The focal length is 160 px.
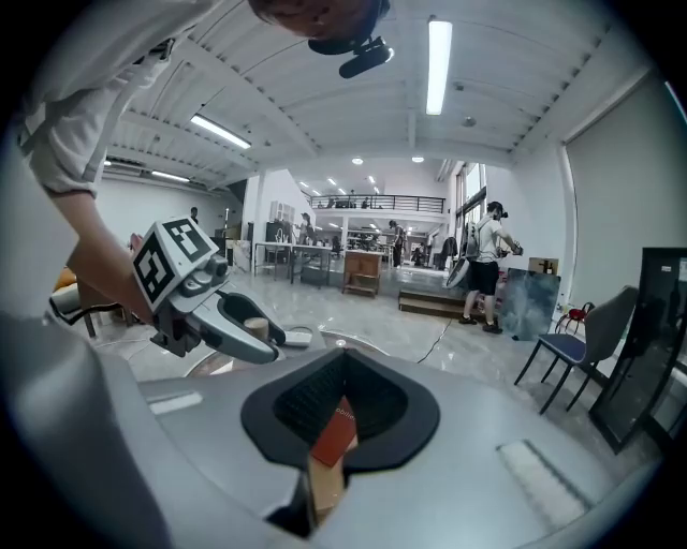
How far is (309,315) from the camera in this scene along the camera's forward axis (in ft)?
5.920

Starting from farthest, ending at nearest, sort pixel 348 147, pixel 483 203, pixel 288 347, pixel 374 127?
pixel 483 203, pixel 348 147, pixel 374 127, pixel 288 347

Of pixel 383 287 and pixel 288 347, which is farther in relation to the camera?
pixel 383 287

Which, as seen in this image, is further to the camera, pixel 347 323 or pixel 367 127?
pixel 367 127

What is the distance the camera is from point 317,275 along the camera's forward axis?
324.4cm

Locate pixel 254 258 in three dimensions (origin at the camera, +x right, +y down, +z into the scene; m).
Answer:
(-2.261, -0.277, 3.671)

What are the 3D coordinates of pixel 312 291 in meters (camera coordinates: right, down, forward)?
(-0.607, 0.373, 2.838)

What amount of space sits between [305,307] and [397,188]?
552.2 cm

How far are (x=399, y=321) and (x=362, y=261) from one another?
1.165 m

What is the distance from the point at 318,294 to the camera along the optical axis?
266.8 cm

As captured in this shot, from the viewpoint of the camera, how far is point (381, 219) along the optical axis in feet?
17.670

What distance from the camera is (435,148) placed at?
2.238 metres

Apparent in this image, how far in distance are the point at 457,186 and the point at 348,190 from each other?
4225 mm

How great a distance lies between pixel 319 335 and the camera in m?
0.494

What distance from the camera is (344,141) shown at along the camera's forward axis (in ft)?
8.704

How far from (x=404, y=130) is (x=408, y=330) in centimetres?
304.2

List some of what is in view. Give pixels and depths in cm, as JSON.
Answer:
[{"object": "bottle cap", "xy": [254, 323], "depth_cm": 18.2}]

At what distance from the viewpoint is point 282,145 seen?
2.802 m
